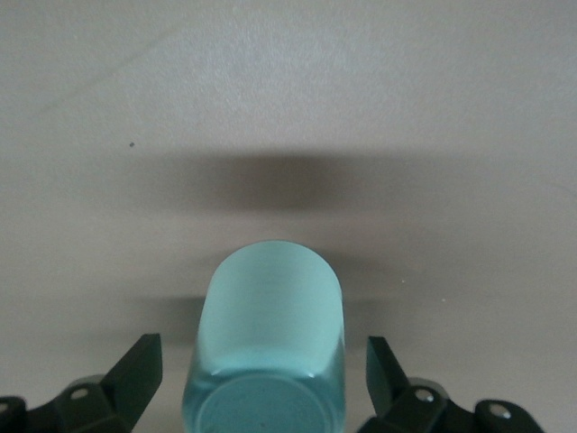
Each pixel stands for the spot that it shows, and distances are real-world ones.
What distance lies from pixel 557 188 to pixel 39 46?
26.0 centimetres

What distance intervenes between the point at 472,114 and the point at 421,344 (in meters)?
0.127

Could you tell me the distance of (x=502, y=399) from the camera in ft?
0.692

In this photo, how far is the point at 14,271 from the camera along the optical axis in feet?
0.617

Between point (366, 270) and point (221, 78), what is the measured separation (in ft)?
0.397

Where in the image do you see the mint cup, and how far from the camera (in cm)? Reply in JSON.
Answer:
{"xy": [267, 348], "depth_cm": 10.9}

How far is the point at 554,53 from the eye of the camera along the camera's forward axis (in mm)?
160

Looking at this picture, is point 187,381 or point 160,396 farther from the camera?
point 160,396

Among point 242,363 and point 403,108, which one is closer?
point 242,363

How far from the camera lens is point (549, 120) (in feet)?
0.548

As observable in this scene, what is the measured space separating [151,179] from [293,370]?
0.390ft

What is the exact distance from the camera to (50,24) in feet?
0.516

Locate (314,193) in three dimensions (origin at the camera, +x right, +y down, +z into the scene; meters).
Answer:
(0.012, -0.012, 0.177)

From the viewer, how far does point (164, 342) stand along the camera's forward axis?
0.652 ft

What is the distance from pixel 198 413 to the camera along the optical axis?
0.361 ft

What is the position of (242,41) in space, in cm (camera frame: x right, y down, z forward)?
(-2.2, -8.1, 15.9)

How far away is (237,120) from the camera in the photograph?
0.168m

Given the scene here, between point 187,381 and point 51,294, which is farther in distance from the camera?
point 51,294
